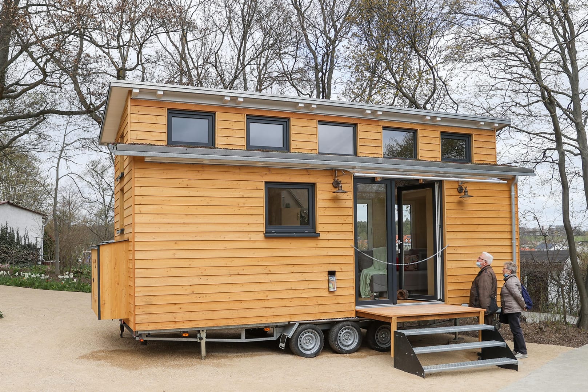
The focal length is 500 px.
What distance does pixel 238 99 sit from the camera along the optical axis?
336 inches

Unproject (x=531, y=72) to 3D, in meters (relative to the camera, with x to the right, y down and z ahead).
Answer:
(6.13, -3.19, 13.02)

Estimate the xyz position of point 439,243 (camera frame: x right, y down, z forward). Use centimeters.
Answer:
(290, 95, 1007)

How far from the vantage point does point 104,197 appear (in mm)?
23766

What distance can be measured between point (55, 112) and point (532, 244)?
600 inches

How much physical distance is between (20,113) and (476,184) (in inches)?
615

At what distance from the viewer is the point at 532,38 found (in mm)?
12617

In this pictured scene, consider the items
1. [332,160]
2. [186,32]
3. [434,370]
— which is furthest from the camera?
[186,32]

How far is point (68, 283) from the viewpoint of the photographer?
56.1 feet

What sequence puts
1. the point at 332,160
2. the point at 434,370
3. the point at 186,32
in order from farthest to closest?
the point at 186,32, the point at 332,160, the point at 434,370

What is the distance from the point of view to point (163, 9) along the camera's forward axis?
53.8 ft

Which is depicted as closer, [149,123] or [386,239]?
[149,123]

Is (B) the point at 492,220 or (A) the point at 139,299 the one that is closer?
(A) the point at 139,299

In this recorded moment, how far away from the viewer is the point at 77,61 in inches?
596

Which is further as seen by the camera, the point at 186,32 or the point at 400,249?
the point at 186,32

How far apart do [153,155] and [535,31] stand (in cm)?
1037

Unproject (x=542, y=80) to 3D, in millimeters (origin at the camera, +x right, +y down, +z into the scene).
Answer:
(6232, -2911, 12680)

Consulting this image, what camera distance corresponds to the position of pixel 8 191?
28.0 metres

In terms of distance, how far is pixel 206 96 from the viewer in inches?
331

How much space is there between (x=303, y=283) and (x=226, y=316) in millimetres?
1448

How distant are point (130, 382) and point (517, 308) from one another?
6.34m

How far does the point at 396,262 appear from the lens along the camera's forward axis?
32.4 ft

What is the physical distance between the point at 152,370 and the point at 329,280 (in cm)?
325
